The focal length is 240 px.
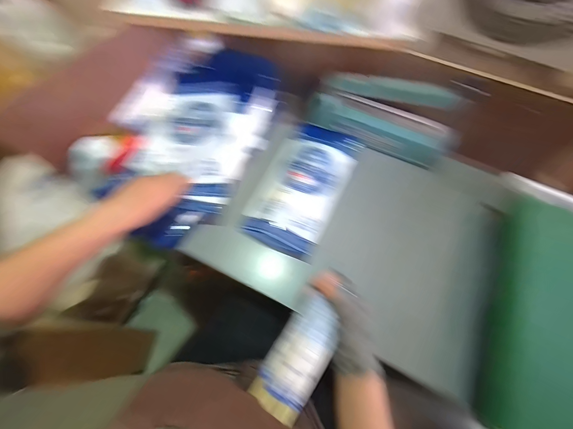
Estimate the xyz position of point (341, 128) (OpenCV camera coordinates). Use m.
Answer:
(0.130, -0.202, 0.571)

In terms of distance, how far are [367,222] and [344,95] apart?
289 mm

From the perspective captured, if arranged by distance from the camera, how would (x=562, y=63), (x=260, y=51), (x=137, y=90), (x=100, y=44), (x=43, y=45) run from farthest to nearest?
1. (x=100, y=44)
2. (x=43, y=45)
3. (x=260, y=51)
4. (x=137, y=90)
5. (x=562, y=63)

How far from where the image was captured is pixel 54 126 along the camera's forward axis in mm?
1408

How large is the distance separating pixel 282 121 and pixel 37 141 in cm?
164.7

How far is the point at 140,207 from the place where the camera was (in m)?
0.416

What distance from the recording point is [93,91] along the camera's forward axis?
1464mm

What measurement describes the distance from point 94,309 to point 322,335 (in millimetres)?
908

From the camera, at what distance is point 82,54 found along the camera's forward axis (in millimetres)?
1318

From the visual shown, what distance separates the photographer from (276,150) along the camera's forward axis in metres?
0.558

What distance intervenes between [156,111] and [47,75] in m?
1.267

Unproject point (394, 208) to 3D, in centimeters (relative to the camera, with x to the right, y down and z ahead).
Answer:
(23.3, -1.3, 52.4)

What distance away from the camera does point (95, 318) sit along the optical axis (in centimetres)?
85.4

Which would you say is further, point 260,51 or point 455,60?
point 260,51

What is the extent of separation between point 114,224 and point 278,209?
0.278 metres

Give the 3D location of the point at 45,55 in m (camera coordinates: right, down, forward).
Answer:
(-1.213, -0.803, 1.220)

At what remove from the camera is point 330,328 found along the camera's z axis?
0.326 m

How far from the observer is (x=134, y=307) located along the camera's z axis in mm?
937

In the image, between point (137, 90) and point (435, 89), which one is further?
point (137, 90)

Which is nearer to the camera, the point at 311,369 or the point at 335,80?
the point at 311,369

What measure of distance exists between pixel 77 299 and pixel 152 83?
24.27 inches

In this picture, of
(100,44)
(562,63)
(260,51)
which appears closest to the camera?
(562,63)

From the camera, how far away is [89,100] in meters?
1.473
